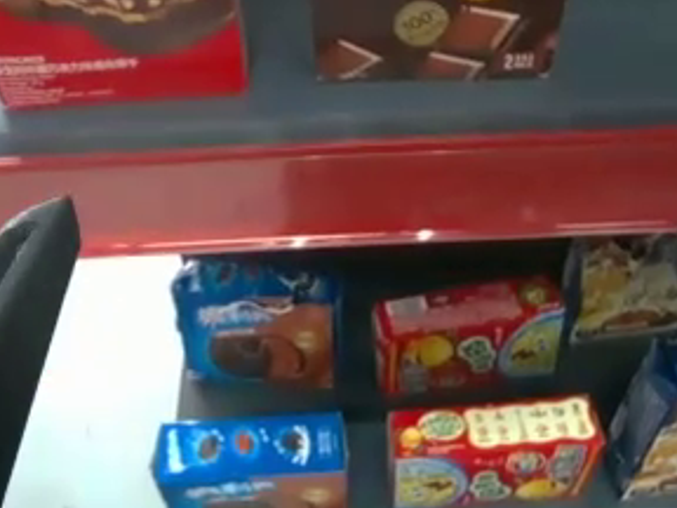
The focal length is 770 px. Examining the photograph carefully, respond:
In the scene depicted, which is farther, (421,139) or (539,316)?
(539,316)

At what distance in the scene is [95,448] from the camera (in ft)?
3.898

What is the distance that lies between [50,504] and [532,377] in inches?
31.49

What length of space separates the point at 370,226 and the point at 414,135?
0.127ft

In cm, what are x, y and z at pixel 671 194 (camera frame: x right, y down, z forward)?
(12.6, -2.3, 29.3)

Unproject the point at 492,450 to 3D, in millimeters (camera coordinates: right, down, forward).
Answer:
(112, 143, 557)

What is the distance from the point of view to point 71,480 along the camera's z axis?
1.151 m

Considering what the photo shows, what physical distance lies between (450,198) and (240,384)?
0.442 m

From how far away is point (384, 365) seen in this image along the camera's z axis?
65.5 cm

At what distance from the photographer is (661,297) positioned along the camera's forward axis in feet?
2.145

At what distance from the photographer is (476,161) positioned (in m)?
0.287

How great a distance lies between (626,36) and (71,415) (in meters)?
1.117

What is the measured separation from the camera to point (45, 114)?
302 mm

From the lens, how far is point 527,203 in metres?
0.295

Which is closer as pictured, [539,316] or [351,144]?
[351,144]

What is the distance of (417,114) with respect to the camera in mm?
291

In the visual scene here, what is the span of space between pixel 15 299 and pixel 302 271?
1.797ft

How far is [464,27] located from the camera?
279 millimetres

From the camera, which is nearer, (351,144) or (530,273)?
(351,144)

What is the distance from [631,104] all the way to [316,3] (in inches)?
4.85

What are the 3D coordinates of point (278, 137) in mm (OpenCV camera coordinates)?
(-23, -44, 291)
